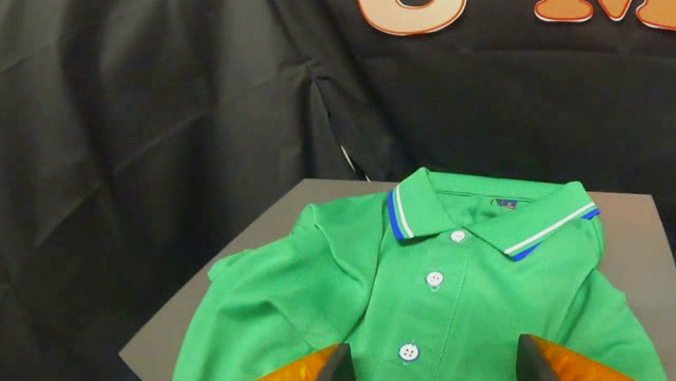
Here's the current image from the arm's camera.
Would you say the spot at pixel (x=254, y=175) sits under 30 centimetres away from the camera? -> No.
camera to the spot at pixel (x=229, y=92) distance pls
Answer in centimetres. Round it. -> ~70 centimetres.
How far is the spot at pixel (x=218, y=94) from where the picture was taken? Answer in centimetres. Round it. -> ~68 centimetres.
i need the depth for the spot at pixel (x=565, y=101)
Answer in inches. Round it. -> ~23 inches.
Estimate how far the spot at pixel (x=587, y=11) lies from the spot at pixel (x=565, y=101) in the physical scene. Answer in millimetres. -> ~245 millimetres.
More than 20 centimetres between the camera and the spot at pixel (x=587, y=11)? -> Yes.
